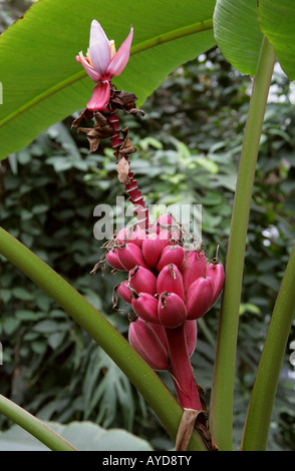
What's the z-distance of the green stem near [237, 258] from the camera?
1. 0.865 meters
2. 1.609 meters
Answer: 1
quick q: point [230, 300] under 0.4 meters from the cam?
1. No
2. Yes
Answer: 1
